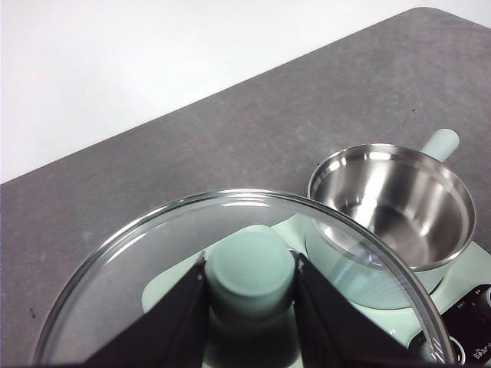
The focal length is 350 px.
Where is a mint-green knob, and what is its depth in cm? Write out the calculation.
Location: (249, 267)
Endpoints: (205, 272), (293, 272)
Apparent span = 293 - 205 = 88 px
True span ~ 2.6 cm
Depth = focal length * true span / apparent span = 350 * 2.6 / 88 = 10.3 cm
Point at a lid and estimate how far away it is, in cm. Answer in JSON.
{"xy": [103, 299], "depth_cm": 15.5}
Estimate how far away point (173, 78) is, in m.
0.655
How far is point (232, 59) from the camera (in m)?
0.703
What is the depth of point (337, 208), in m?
0.401
